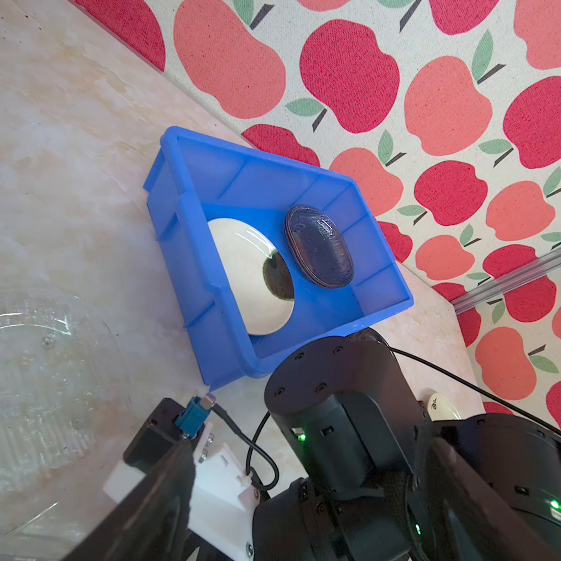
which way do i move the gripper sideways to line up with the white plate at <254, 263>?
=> Left.
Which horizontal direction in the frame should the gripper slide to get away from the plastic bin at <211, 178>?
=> Right.
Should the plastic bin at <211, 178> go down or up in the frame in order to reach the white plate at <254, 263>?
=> Down.
